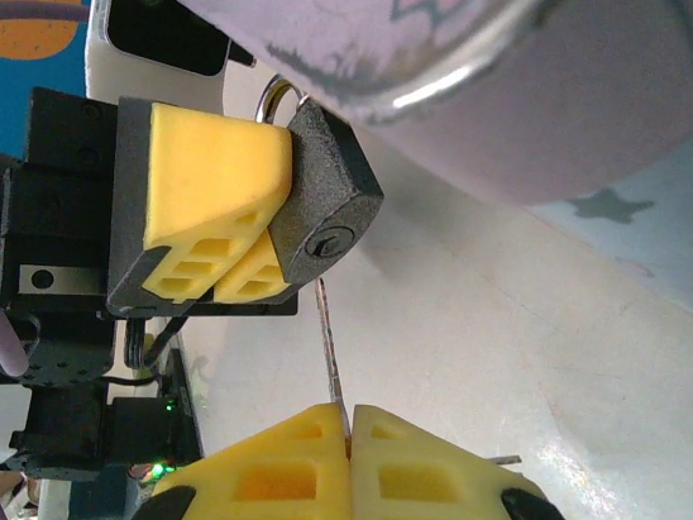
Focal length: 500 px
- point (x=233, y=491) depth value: 2.6 inches.
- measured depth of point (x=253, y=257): 5.0 inches.
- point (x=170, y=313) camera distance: 5.9 inches.
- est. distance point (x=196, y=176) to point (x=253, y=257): 1.1 inches.
